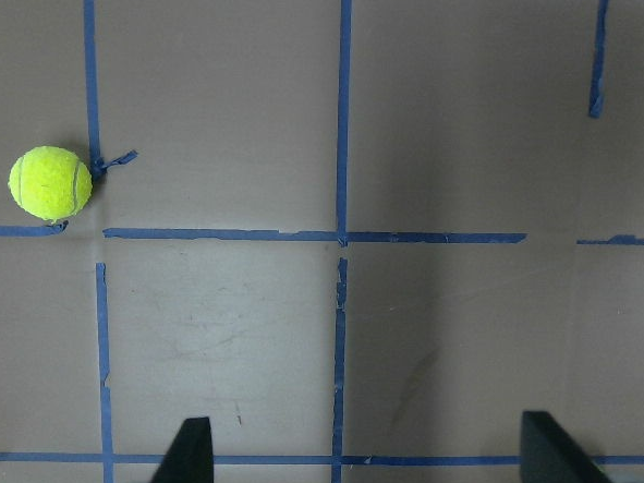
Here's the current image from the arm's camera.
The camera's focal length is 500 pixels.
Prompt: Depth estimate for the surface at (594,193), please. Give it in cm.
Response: 49.9

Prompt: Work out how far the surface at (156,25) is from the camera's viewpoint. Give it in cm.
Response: 47.1

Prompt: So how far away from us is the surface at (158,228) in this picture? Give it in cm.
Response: 49.8

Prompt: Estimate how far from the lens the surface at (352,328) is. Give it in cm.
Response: 51.4

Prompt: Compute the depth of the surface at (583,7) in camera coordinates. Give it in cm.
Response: 47.5

